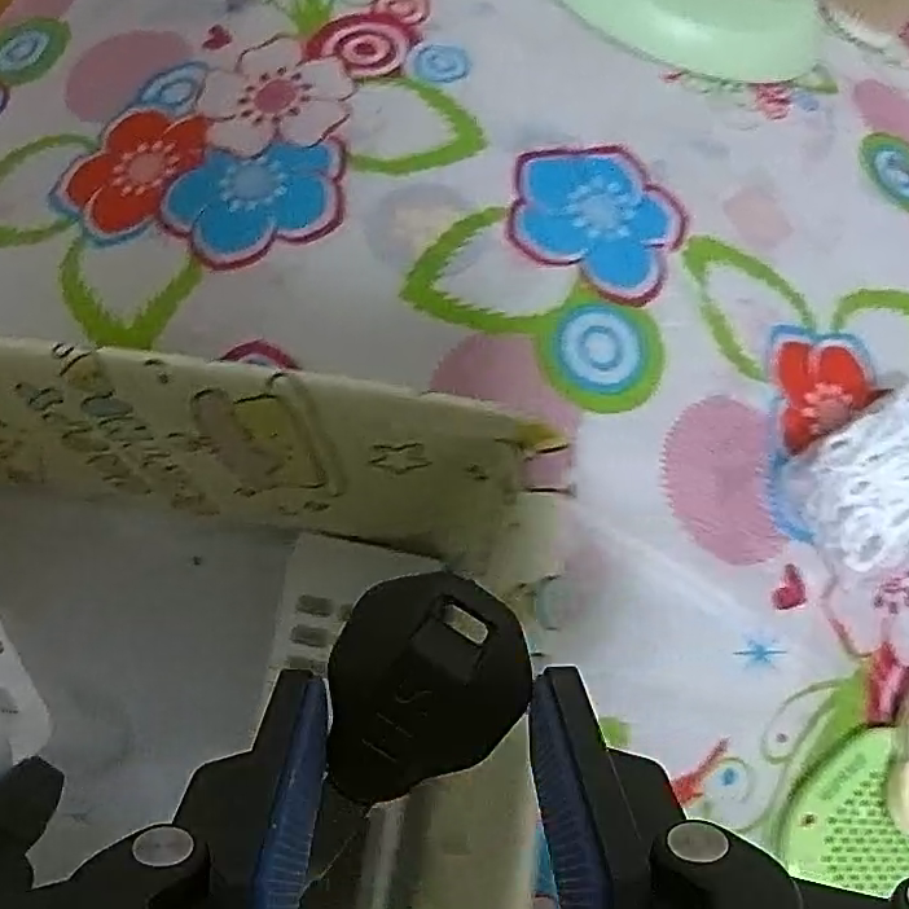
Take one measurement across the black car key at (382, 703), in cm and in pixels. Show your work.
True size ≈ 2.7 cm
Edge pixels: (337, 639), (435, 778)
Size in the image = √((435 − 337)² + (778 − 639)²) = 170 px
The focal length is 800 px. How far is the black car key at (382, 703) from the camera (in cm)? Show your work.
Depth = focal length × true size / size in the image = 800 × 2.7 / 170 = 12.7 cm
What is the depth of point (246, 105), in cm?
31.1
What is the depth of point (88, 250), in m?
0.281
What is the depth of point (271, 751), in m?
0.097
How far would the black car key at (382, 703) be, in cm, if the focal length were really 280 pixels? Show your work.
Depth = focal length × true size / size in the image = 280 × 2.7 / 170 = 4.4 cm
